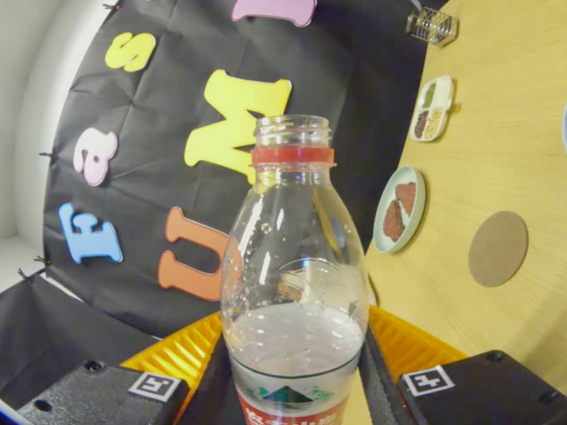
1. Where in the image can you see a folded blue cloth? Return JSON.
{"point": null}
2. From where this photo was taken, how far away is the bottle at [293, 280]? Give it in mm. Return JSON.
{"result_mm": 93}
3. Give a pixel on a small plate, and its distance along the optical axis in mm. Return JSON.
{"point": [397, 208], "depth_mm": 623}
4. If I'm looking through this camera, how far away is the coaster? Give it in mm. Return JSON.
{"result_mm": 282}
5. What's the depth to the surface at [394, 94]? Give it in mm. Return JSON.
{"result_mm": 724}
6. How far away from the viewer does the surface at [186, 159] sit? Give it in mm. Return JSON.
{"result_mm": 867}
